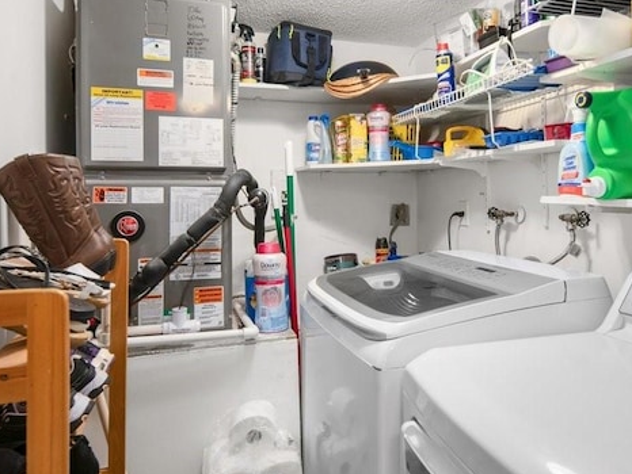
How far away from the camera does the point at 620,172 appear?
1.13 metres

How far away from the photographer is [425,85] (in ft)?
7.82

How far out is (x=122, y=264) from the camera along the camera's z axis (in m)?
1.59

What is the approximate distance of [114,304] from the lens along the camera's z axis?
1.58 m

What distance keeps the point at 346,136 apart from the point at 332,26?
664 mm

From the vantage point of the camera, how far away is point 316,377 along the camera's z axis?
1.72 metres

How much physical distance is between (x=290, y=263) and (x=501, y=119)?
122cm

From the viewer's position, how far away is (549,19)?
144 cm

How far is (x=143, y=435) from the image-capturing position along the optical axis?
190 cm

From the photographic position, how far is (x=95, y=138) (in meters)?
1.86

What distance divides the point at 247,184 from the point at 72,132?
2.87 feet

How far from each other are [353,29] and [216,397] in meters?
2.05

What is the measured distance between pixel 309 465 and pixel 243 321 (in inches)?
26.2

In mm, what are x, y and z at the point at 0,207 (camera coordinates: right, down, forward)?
(-902, -85, 1430)

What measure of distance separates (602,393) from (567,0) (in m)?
1.10

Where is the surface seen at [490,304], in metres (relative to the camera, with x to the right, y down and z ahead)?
(0.47, 0.18, 1.24)

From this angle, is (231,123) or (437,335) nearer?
(437,335)

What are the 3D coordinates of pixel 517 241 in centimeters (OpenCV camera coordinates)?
(91, 2, 205)

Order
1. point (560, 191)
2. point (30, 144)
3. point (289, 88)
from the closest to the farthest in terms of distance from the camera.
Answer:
point (560, 191) → point (30, 144) → point (289, 88)

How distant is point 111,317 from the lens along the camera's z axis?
5.20ft

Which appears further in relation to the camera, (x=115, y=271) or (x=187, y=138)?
(x=187, y=138)

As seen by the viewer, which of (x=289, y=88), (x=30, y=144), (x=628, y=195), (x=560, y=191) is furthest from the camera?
(x=289, y=88)

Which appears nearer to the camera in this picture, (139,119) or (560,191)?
(560,191)
